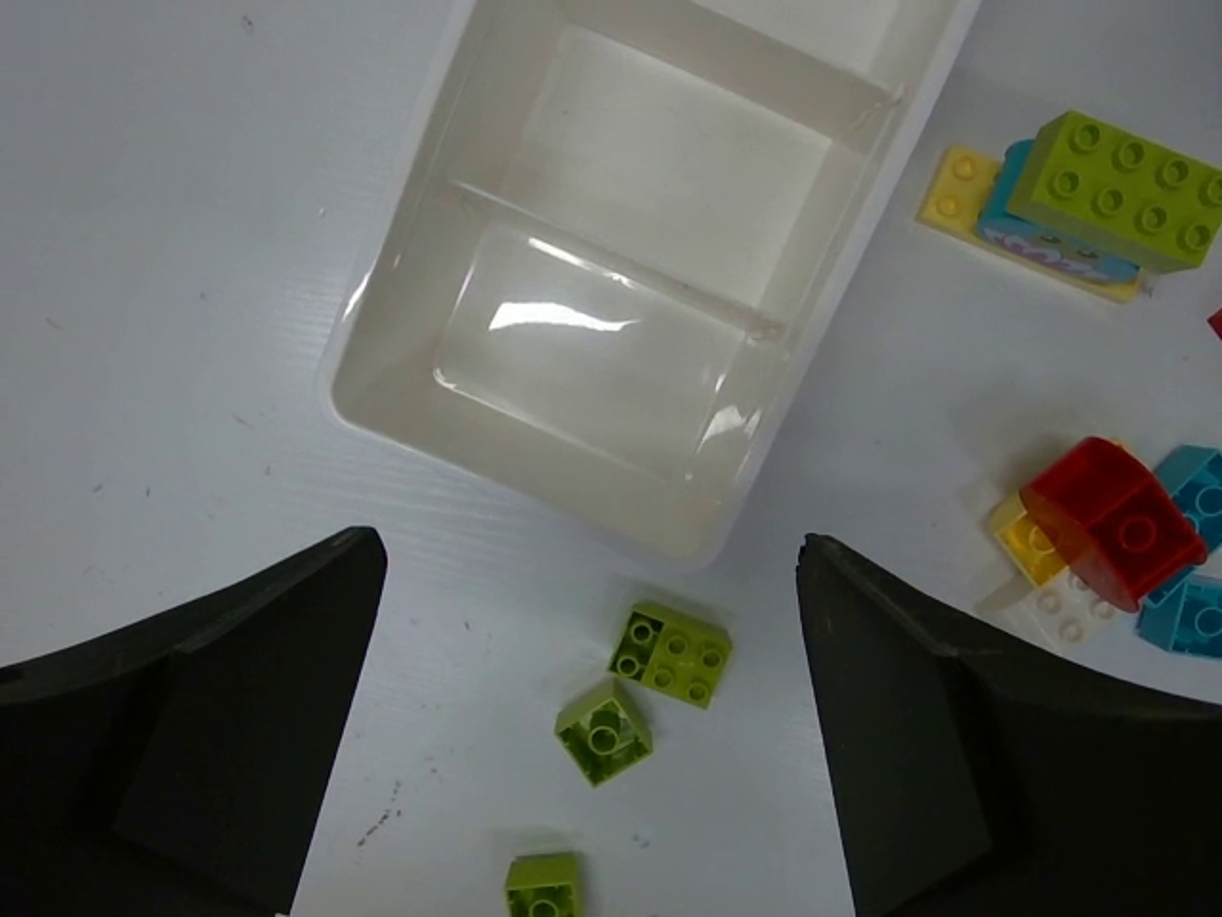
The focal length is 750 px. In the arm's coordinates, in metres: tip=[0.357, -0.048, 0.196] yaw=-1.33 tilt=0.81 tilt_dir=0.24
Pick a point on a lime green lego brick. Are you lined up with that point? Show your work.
Lime green lego brick: at (1110, 190)
Going straight down, the gripper lands at: (597, 481)
Offset right in the picture: about 0.172 m
Offset up in the picture: about 0.103 m
Picture right, in the arm's axes = (cos(yaw), sin(yaw)) = (cos(-1.33), sin(-1.33)) = (0.238, -0.971)
Picture up, in the arm's axes = (-sin(yaw), cos(yaw)) = (0.971, 0.238)
Move = offset right * picture right + offset up * picture up = 0.172 * (0.238, -0.971) + 0.103 * (0.971, 0.238) = (0.141, -0.142) m
Target = tip + move = (0.357, -0.048) + (0.141, -0.142) = (0.498, -0.190) m
Length of the move = sqrt(0.141^2 + (-0.142)^2) = 0.200 m
Lined up (within 0.02 m)? 0.200 >= 0.02, so no
